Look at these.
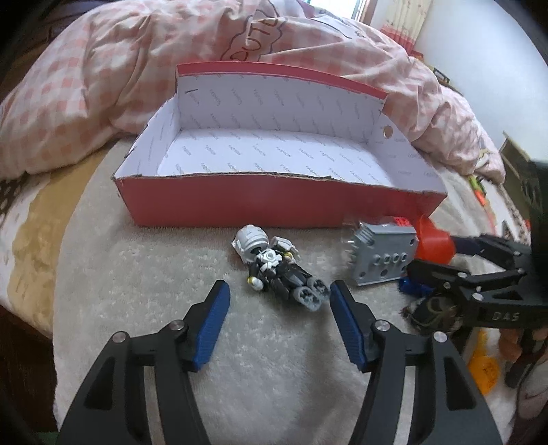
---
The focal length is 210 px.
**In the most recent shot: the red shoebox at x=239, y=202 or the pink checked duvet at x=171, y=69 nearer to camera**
the red shoebox

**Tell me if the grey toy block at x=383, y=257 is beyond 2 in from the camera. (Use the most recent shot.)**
yes

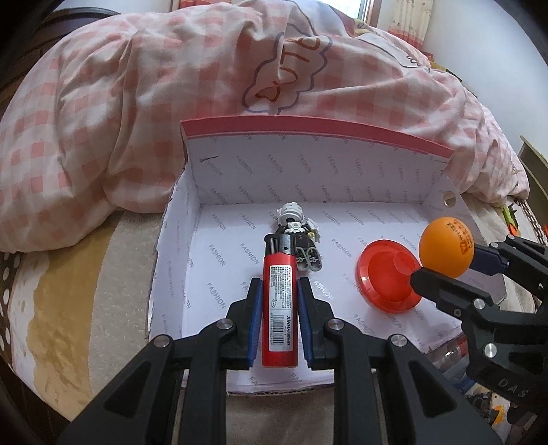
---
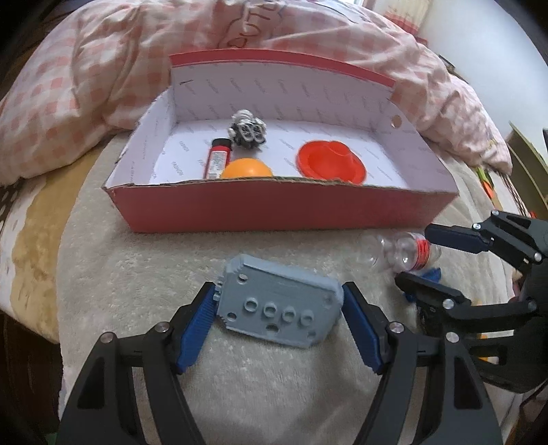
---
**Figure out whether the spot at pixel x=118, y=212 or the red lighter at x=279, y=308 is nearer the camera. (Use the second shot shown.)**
the red lighter at x=279, y=308

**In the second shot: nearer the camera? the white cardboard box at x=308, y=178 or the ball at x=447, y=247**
the ball

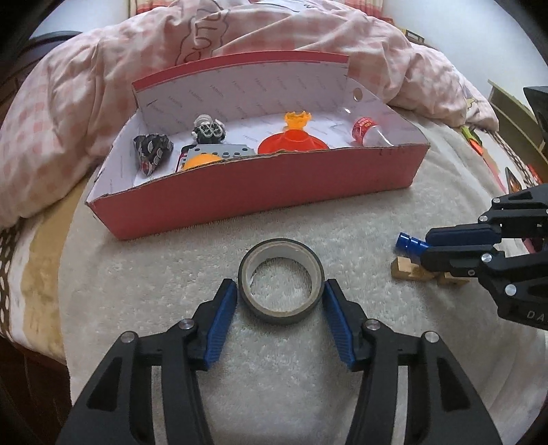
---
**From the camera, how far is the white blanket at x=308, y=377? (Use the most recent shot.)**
3.6 in

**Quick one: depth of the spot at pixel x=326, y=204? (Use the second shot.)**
8.4 in

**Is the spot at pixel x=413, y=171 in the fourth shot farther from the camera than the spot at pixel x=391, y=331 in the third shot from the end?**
yes

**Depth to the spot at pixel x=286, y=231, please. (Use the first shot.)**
6.4 in

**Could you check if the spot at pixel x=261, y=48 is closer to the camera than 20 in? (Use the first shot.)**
yes

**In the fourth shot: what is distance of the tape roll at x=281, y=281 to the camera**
4.9 in

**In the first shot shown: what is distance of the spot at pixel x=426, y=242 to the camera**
5.6 in

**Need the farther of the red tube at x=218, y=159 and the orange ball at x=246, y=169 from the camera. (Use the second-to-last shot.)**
the red tube

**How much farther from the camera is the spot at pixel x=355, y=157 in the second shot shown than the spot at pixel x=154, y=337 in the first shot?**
4.2 in

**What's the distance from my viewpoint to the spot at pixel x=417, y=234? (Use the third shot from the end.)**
7.8 in

